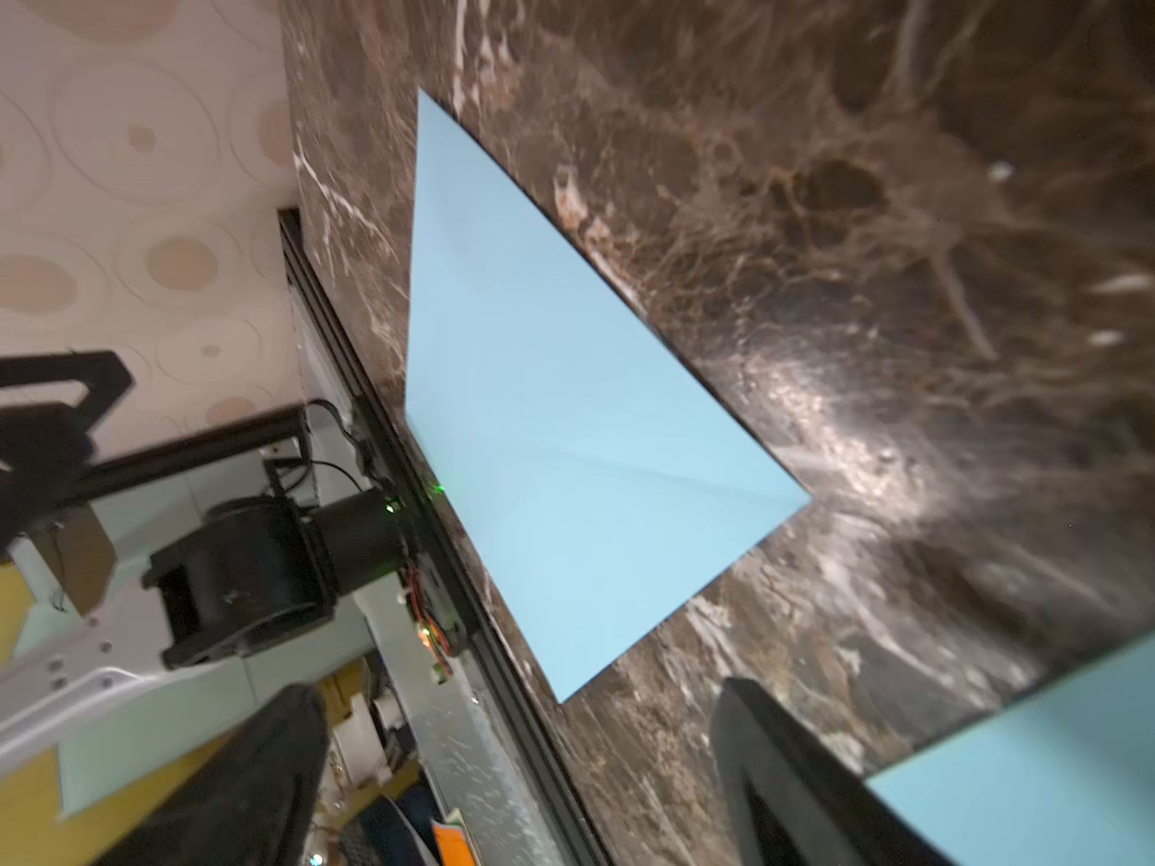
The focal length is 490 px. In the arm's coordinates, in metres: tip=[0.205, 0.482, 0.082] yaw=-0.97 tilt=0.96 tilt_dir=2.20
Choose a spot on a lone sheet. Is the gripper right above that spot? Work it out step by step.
Lone sheet: at (565, 419)
Where the gripper would land: (728, 565)
Gap right in the picture: about -0.068 m
Gap up in the picture: about 0.013 m
Picture right, in the arm's axes = (cos(yaw), sin(yaw)) = (cos(-0.97), sin(-0.97)) = (0.565, -0.825)
Picture up, in the arm's axes = (-sin(yaw), cos(yaw)) = (0.825, 0.565)
Move = gap right * picture right + gap up * picture up = -0.068 * (0.565, -0.825) + 0.013 * (0.825, 0.565) = (-0.028, 0.063) m
Goal = tip + move = (0.205, 0.482) + (-0.028, 0.063) = (0.177, 0.545) m
Distance to move = sqrt((-0.028)^2 + 0.063^2) = 0.069 m
Lined up (within 0.02 m)? 0.069 >= 0.02, so no
